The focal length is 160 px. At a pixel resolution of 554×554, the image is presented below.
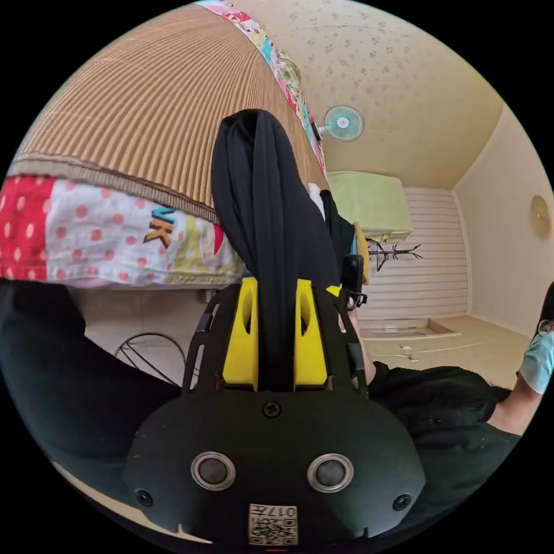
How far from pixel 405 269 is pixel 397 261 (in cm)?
16.4

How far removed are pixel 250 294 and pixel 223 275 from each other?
113mm

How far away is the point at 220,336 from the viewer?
0.254 feet

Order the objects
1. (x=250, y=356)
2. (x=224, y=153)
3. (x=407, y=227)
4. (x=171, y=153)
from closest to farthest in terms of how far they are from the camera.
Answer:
(x=250, y=356)
(x=171, y=153)
(x=224, y=153)
(x=407, y=227)

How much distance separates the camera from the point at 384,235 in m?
1.826

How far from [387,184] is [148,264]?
249.6 cm

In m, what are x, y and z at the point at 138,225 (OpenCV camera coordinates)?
(-0.103, -0.042, 0.088)

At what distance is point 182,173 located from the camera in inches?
4.37

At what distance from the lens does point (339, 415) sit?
0.140 feet

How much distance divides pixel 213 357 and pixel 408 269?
8.603ft

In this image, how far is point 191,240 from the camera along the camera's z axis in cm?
13.6

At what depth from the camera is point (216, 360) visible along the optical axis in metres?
0.067

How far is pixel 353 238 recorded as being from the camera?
2.441ft

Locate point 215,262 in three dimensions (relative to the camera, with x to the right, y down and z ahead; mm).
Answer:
(-73, -23, 178)

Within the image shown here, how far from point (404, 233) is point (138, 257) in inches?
94.12

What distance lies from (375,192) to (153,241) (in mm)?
2325

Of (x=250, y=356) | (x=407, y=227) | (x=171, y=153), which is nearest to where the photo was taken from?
(x=250, y=356)

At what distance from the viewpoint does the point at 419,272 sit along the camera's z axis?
72.03 inches

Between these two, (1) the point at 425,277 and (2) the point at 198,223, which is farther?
(1) the point at 425,277

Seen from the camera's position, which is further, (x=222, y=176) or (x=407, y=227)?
(x=407, y=227)

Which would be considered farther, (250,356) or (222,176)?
(222,176)

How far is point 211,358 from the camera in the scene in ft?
0.220

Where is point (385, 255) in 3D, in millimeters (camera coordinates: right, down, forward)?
(1447, -375, 1930)
